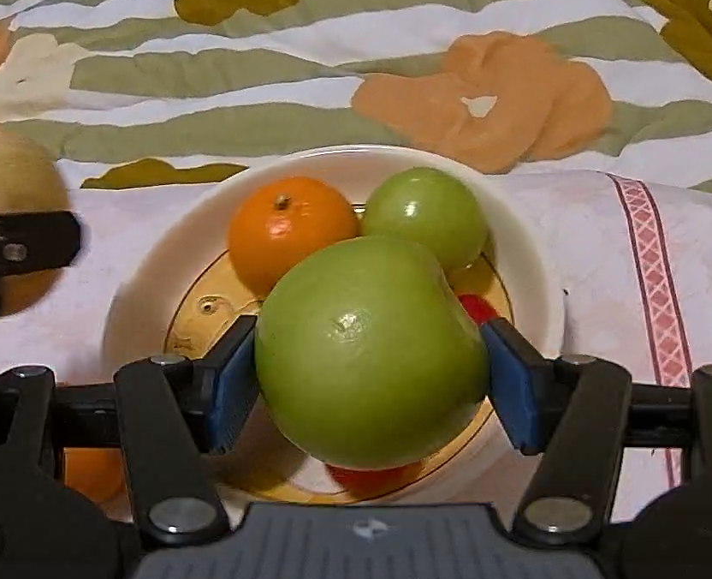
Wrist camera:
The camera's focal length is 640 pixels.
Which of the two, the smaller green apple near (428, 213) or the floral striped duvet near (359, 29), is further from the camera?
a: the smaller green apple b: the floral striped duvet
b
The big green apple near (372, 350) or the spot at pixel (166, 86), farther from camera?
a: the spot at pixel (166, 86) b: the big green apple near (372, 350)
a
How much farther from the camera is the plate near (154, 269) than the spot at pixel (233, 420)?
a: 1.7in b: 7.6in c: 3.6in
b
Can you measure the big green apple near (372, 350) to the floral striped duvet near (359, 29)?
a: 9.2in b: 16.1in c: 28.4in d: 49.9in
c
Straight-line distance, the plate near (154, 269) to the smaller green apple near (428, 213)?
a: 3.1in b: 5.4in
b
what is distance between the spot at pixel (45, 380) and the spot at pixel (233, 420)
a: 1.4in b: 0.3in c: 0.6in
a
